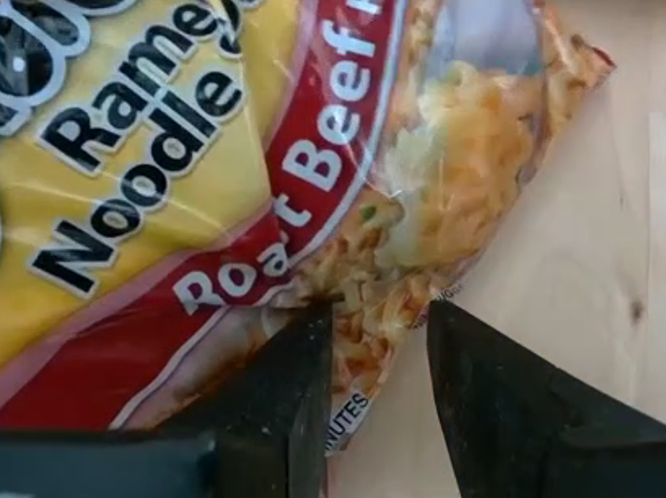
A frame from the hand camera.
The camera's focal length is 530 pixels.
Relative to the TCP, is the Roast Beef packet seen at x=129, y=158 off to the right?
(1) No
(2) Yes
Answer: 1
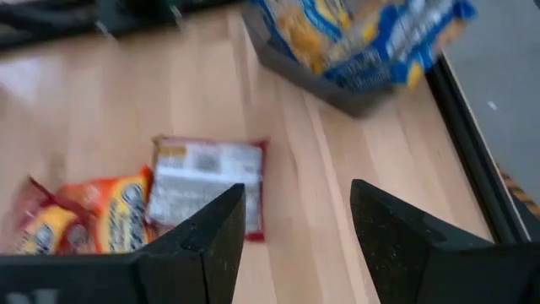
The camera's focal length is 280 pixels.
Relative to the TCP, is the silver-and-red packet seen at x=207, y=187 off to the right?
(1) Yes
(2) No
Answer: 2
